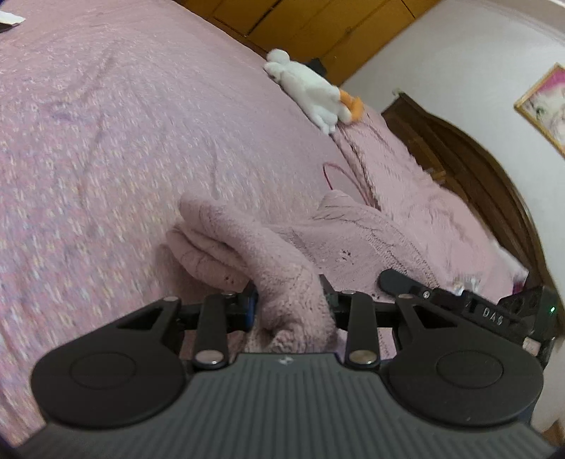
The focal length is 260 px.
Input: I want the one farther from the camera, the surface at (434,204) or the surface at (113,282). Return JSON.
Output: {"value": "surface at (434,204)"}
Input: Which one's further back, the surface at (101,192) or the pink bedspread seen at (106,141)? Return JSON.
Output: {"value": "pink bedspread seen at (106,141)"}
Input: What's the range from the camera to the surface at (405,101)? Answer in centimetres. Return JSON.
Output: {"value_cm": 192.6}
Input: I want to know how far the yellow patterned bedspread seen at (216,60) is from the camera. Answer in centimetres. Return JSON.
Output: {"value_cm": null}
